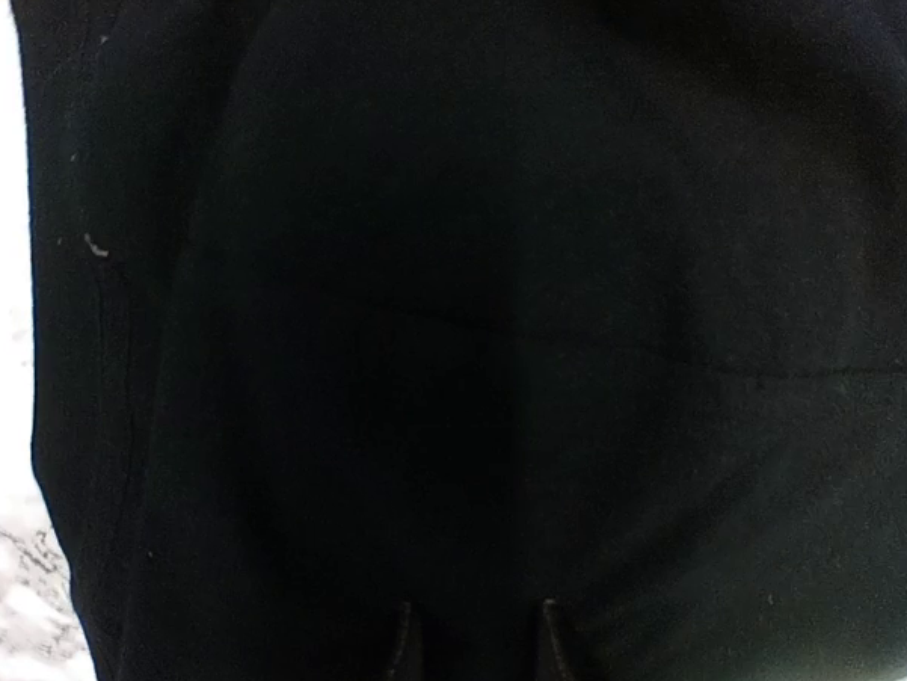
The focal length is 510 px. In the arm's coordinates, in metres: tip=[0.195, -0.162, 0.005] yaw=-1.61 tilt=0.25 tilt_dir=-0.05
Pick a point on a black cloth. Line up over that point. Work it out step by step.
Black cloth: pixel (480, 310)
Spot straight below the gripper: (479, 626)
Offset right in the image ≈ 0.002 m
Offset up in the image ≈ 0.063 m
Image right, in the arm's axes = (cos(yaw), sin(yaw)) = (cos(-1.61), sin(-1.61)) = (-0.039, -0.999)
Image up, in the arm's axes = (-sin(yaw), cos(yaw)) = (0.999, -0.039)
Move = offset right · image right + offset up · image up = 0.002 · (-0.039, -0.999) + 0.063 · (0.999, -0.039) = (0.063, -0.004) m
Goal = tip + move = (0.195, -0.162) + (0.063, -0.004) = (0.258, -0.166) m
Length of the move = √(0.063² + (-0.004)²) = 0.063 m
Lined up already (within 0.02 m)? 0.063 ≥ 0.02, so no
